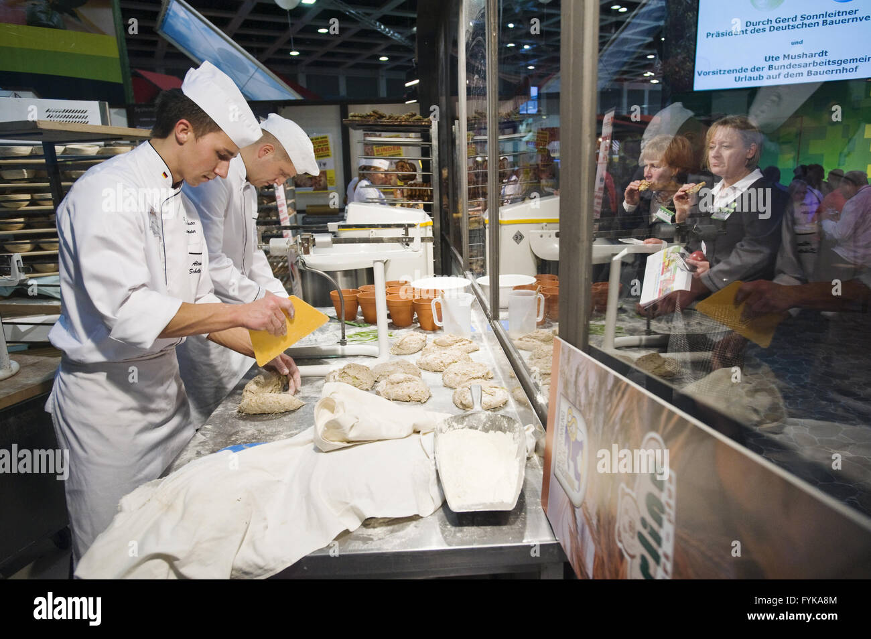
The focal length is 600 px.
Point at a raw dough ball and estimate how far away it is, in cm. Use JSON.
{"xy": [266, 396], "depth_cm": 152.6}
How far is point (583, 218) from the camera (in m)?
1.025
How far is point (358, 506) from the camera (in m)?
1.058
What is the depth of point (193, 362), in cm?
203.9
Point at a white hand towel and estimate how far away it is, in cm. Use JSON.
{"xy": [365, 418], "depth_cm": 124.2}
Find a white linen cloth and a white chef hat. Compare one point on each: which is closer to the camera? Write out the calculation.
White linen cloth: at (275, 497), depth ≈ 110.5 cm
White chef hat: at (222, 103), depth ≈ 148.2 cm
Comparison: 110.5 < 148.2
Closer to the camera: white linen cloth
